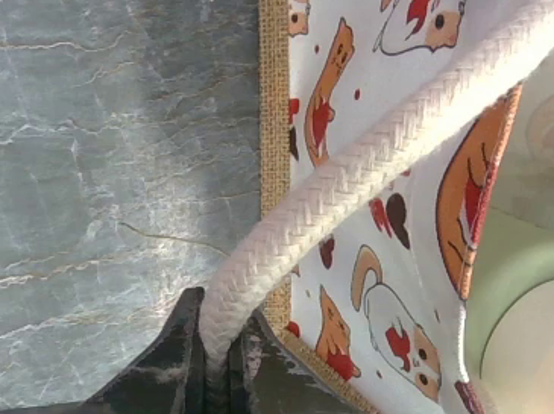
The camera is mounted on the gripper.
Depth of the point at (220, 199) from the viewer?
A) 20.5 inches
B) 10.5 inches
B
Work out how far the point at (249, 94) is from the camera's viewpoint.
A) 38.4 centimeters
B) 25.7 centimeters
B
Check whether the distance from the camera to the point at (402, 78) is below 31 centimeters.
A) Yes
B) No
A
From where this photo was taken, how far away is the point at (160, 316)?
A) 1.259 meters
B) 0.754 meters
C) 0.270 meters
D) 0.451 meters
C
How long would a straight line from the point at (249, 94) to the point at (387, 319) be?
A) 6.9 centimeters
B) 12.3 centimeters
B
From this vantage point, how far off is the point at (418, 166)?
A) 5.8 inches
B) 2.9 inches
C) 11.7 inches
A
